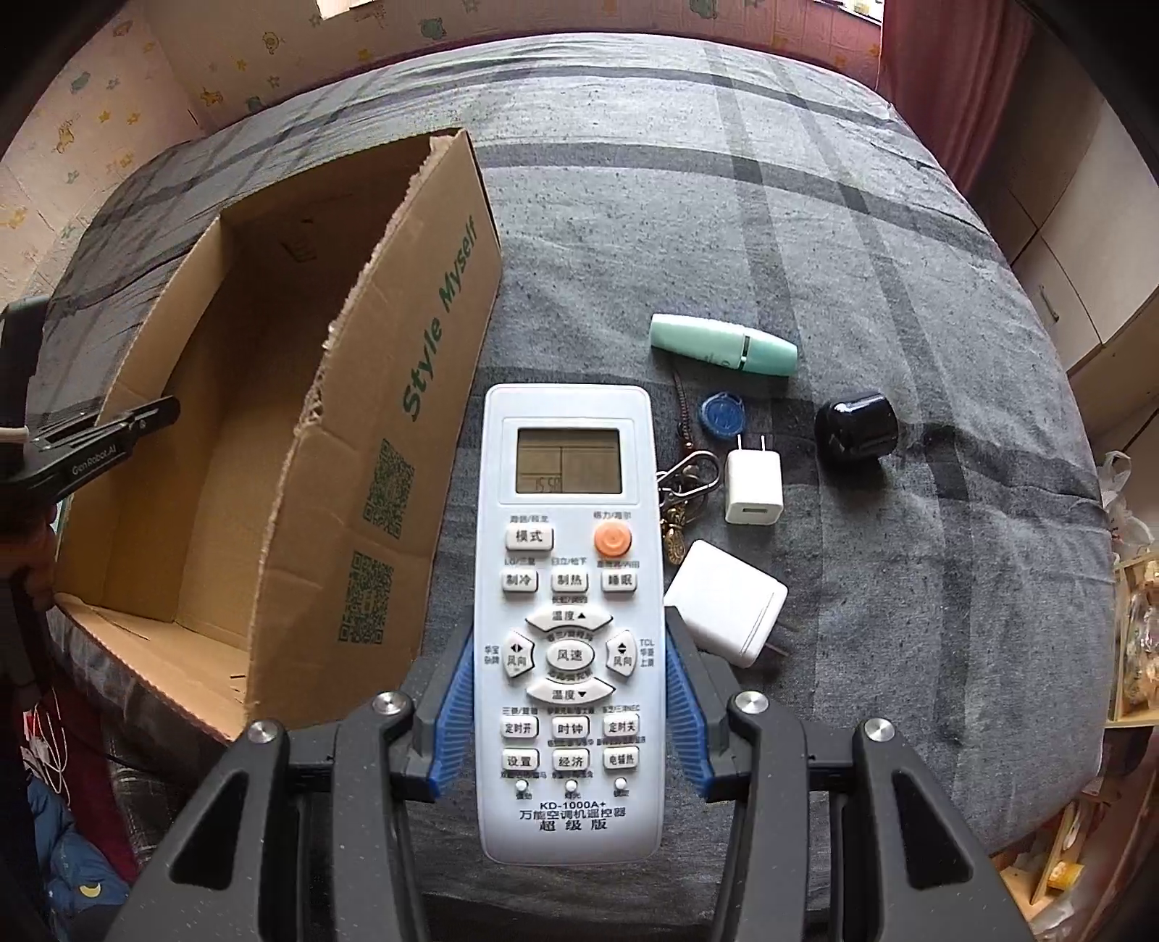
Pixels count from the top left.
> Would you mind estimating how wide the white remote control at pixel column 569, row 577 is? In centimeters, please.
4.5 centimeters
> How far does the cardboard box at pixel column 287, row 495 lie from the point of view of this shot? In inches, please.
4.2 inches
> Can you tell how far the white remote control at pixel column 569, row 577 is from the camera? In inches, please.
4.0 inches
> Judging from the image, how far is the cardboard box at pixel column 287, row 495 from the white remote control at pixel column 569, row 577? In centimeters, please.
8.2 centimeters
